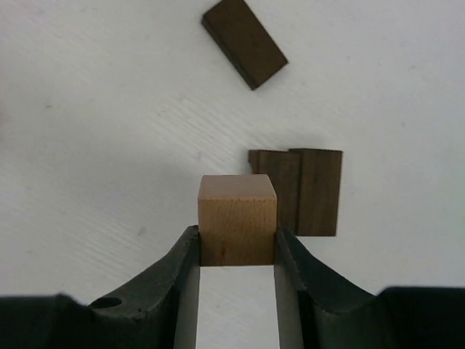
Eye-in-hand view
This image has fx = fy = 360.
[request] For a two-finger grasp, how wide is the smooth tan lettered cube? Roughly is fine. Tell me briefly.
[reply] It measures about 0.03 metres.
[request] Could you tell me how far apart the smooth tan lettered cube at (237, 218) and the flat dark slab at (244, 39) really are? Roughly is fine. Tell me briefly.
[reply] Just about 0.15 metres.
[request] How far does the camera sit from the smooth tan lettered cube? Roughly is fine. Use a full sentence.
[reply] The camera is 0.13 metres from the smooth tan lettered cube.
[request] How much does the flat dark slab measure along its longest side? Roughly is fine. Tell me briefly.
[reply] I'd say 0.06 metres.
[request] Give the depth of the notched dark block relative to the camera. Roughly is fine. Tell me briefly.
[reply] Around 0.23 metres.
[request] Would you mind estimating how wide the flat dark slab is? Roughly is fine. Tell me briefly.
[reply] 0.03 metres or so.
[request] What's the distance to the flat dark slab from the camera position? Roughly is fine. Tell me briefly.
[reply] It's about 0.23 metres away.
